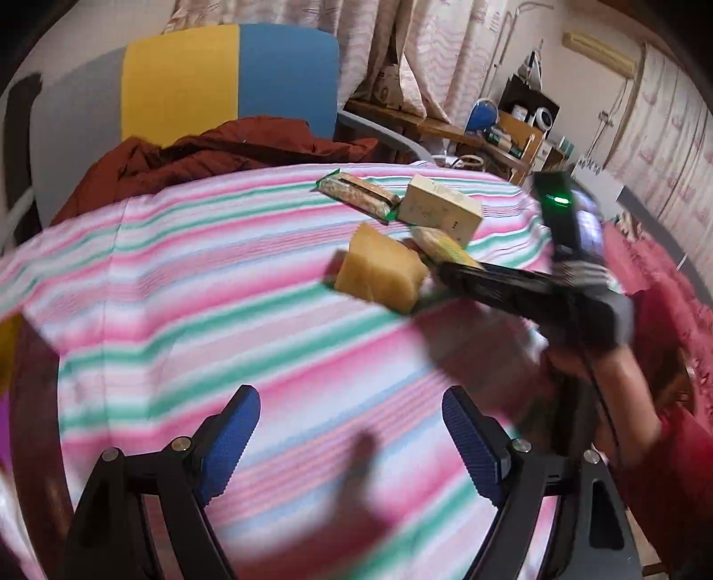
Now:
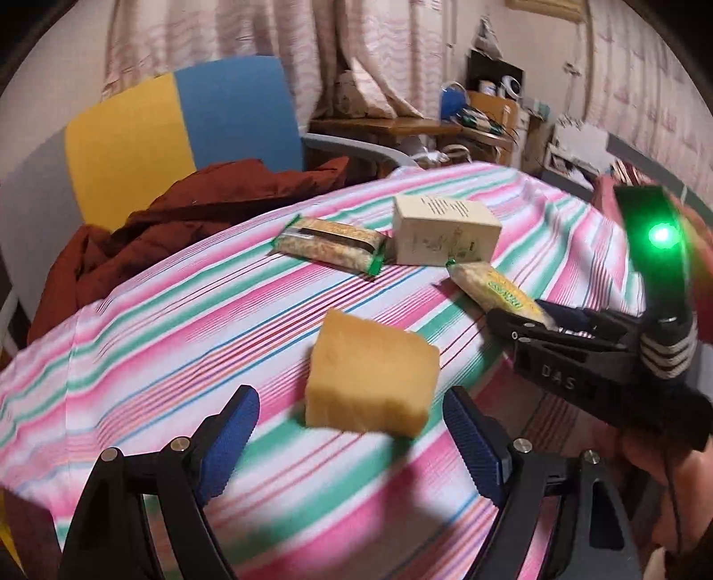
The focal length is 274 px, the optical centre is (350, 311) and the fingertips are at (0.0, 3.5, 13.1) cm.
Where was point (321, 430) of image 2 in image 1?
[341, 295]
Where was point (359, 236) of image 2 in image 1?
[383, 194]
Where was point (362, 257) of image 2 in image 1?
[382, 207]
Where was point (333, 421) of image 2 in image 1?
[353, 288]
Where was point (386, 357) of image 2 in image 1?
[395, 255]
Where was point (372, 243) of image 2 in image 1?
[392, 201]
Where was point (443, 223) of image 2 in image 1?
[437, 199]
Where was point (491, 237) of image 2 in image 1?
[472, 223]
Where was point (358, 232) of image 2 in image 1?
[383, 191]
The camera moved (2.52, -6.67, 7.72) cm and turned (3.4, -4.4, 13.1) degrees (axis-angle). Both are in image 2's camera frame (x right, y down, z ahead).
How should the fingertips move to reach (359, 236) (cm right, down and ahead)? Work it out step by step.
Same point in image 1: (383, 194)
Lens distortion: too large to triangulate
Depth ≈ 25.1 cm
Right of the camera ≈ 0.9 cm
Down from the camera ≈ -7.1 cm
From the fingertips = (right, down, depth) − fingertips = (0.9, -7.1, 25.1) − (0.0, 3.5, 13.1) = (0.9, -10.6, 12.0) cm
Between the fingers? no
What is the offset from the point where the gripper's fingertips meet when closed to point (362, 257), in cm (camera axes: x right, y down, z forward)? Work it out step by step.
Same point in image 1: (382, 207)
Lens distortion: too large to triangulate
Depth ≈ 23.7 cm
Right of the camera = (x − centre x) × depth ÷ focal length = (362 − 350) × 23.7 ÷ 274 = 1.0 cm
Down from the camera = (y − centre y) × depth ÷ focal length = (257 − 311) × 23.7 ÷ 274 = -4.7 cm
From the fingertips = (right, down, depth) − fingertips = (1.0, -4.7, 23.7) − (0.0, 3.5, 13.1) = (1.0, -8.2, 10.6) cm
Between the fingers? no
